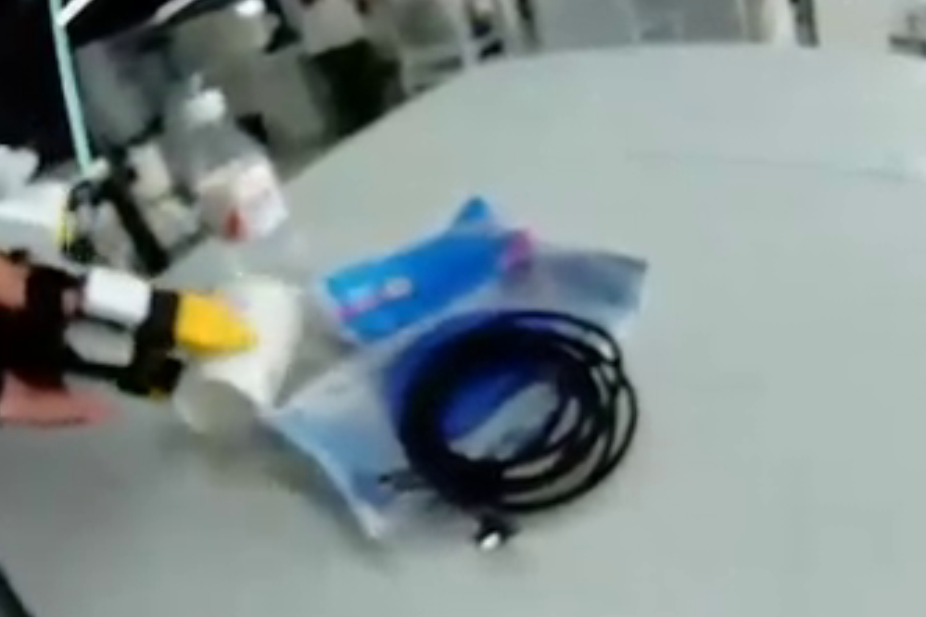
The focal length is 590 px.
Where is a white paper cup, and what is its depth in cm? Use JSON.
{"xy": [226, 390], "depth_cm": 30.2}
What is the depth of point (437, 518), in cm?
24.7
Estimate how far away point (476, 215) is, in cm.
37.0
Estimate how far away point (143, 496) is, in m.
0.325
